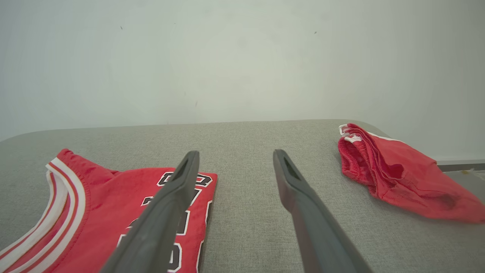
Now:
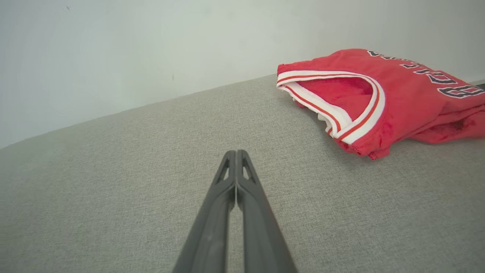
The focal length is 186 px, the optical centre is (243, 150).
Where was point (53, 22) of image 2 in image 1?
[106, 37]
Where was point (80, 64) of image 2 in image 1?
[118, 76]
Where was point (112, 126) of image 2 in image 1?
[136, 139]
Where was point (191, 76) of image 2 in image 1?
[213, 106]
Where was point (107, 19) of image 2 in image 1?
[154, 45]
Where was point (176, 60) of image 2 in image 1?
[204, 90]
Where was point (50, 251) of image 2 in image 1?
hidden
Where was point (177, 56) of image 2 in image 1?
[206, 87]
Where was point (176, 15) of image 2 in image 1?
[213, 54]
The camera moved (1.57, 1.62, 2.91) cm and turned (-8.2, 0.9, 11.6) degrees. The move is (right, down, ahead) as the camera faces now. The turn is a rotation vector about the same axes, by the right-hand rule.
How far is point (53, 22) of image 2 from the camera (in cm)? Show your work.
In image 1: (106, 37)
Lens distortion: too large to triangulate
Depth by eye ≈ 46.4 cm
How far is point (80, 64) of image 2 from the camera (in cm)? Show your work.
In image 1: (118, 76)
Lens distortion: too large to triangulate
Depth by eye ≈ 53.4 cm
